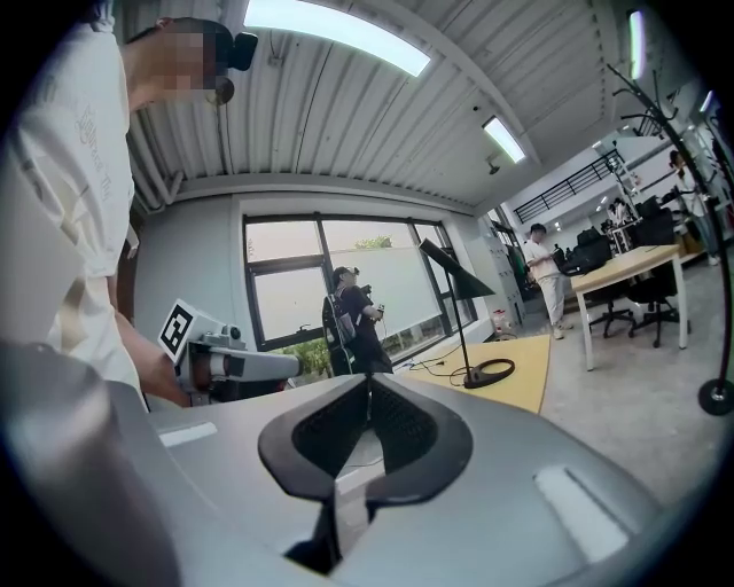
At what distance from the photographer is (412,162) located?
6.874 feet

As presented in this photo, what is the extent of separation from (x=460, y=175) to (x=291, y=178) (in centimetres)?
277.3

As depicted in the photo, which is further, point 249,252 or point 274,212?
point 274,212

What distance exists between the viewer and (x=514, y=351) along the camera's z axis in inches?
23.44

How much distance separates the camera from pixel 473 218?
386.7 cm

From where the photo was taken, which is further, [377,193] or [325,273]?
[377,193]

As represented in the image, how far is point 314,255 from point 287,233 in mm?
478

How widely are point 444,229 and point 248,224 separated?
140.45 inches

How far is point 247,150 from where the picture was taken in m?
1.262

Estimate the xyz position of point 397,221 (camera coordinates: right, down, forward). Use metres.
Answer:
(0.496, -1.220, 2.915)

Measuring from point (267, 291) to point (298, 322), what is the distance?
0.480m

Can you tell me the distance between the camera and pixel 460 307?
3186 millimetres

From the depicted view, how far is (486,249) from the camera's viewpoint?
2.741 meters

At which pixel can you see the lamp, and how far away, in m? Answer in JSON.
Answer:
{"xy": [457, 276], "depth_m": 0.548}

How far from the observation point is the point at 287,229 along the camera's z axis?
2033 millimetres

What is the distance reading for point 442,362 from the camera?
794 mm

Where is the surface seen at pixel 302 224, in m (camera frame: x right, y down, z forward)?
(-0.894, -0.892, 2.142)

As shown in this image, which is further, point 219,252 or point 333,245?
point 333,245
